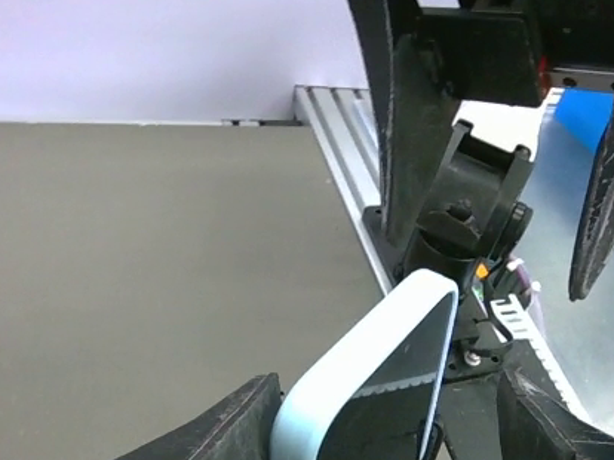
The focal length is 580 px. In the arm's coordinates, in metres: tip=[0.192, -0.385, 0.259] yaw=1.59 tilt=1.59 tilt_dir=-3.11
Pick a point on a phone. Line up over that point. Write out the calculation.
Phone: at (350, 435)
Going straight down, the gripper lands at: (386, 388)
Offset right in the image ≈ -0.008 m
Offset up in the image ≈ -0.012 m
Image right, in the arm's axes = (cos(yaw), sin(yaw)) = (cos(1.59), sin(1.59)) = (-0.019, 1.000)
Image up, in the arm's axes = (-sin(yaw), cos(yaw)) = (-1.000, -0.019)
Move = offset right × image right + offset up × image up = -0.008 × (-0.019, 1.000) + (-0.012) × (-1.000, -0.019) = (0.012, -0.008) m
Goal = tip + move = (0.192, -0.385) + (0.012, -0.008) = (0.204, -0.393) m
Length of the move = √(0.012² + (-0.008)²) = 0.014 m
Lined up before the move (within 0.02 m)? 0.014 < 0.02, so yes
